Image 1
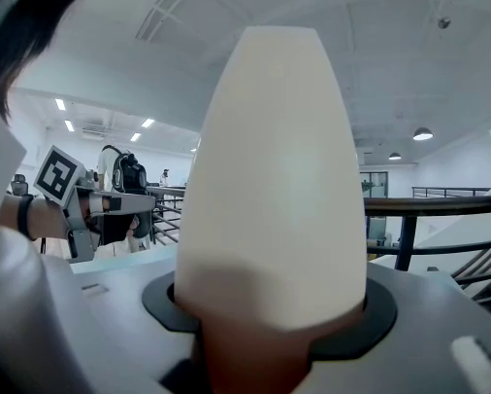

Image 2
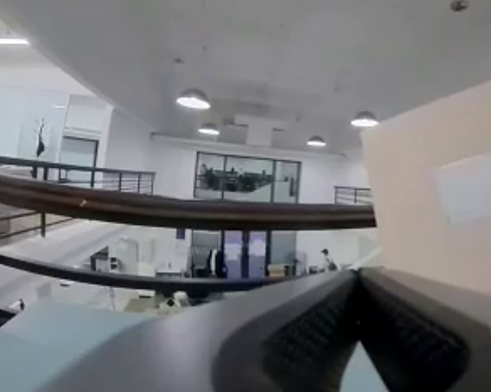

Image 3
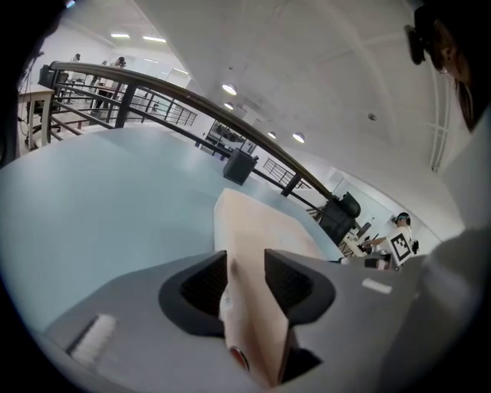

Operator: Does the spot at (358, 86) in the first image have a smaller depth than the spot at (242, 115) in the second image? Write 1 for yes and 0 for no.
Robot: 1
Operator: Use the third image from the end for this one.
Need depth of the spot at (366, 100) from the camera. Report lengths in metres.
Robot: 2.58
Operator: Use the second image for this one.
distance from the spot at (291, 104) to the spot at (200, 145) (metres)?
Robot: 2.67
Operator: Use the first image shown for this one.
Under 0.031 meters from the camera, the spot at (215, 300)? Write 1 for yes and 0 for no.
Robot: 0
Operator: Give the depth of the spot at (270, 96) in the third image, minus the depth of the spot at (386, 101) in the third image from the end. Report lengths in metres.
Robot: 1.57
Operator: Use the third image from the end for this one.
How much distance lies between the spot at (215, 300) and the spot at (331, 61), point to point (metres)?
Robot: 3.73
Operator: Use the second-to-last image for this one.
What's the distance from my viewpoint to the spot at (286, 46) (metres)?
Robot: 3.82
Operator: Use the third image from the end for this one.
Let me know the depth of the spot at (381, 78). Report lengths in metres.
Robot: 1.76
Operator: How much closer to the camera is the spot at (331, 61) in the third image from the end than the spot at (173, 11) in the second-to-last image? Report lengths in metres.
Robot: 1.38
